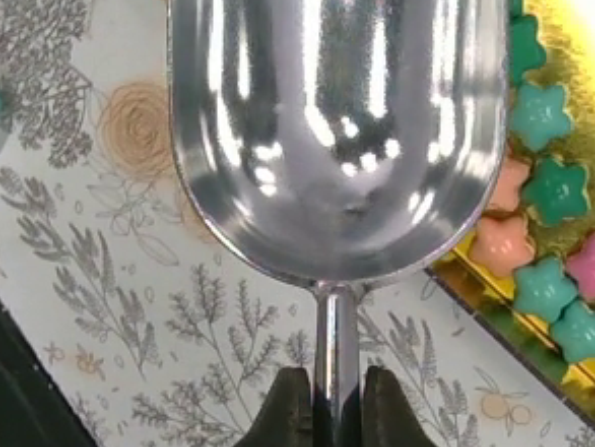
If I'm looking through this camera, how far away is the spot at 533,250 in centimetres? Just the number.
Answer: 28.1
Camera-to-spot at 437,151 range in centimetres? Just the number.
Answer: 13.1
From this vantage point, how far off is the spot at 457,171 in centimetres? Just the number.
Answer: 13.2
